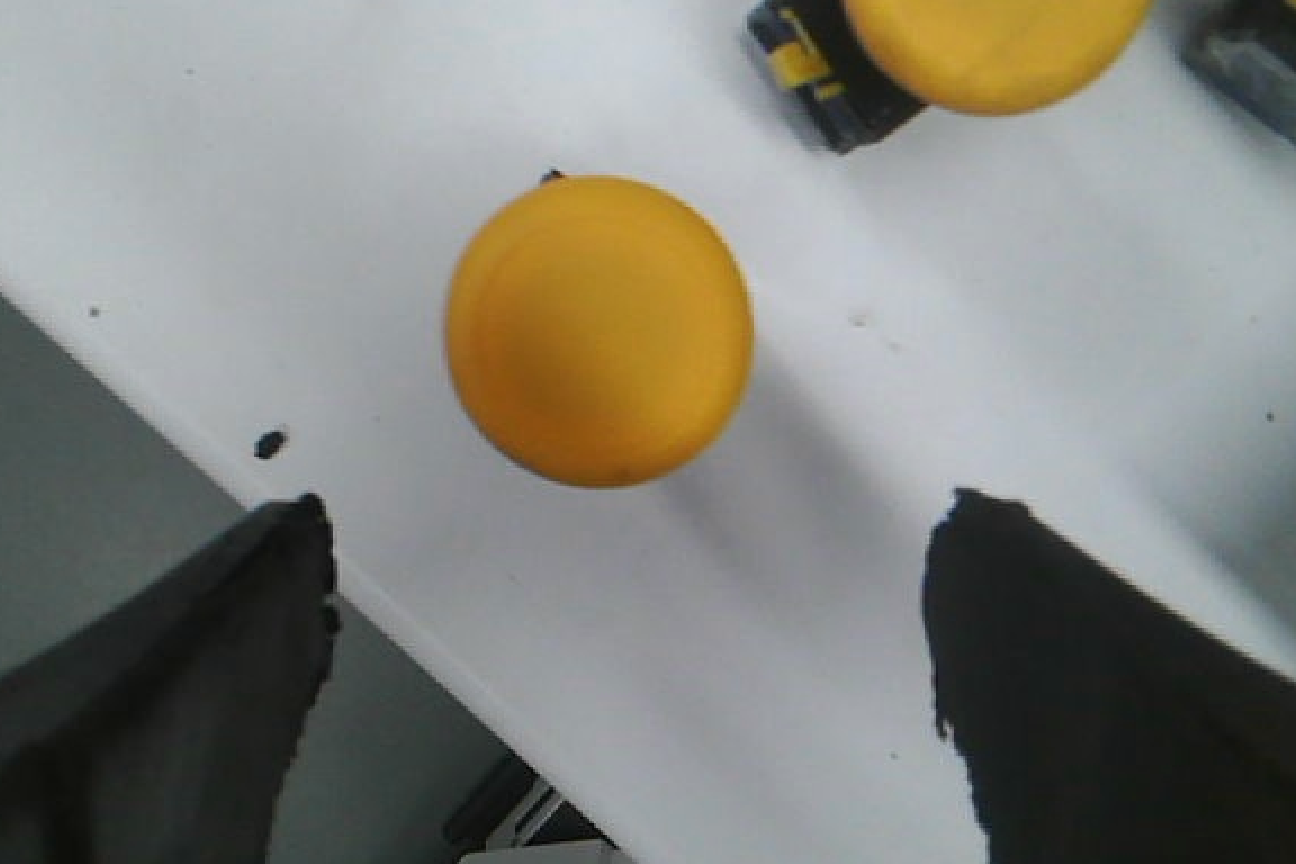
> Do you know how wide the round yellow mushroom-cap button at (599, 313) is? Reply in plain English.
The physical width of the round yellow mushroom-cap button at (599, 313) comes out to 37 mm.
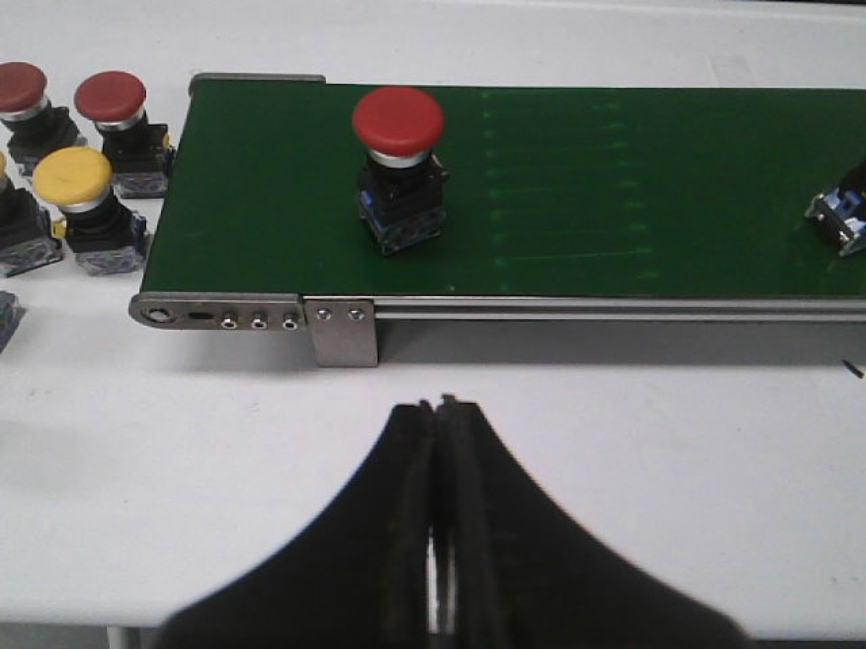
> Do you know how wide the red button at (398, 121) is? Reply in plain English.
The physical width of the red button at (398, 121) comes out to 39 mm.
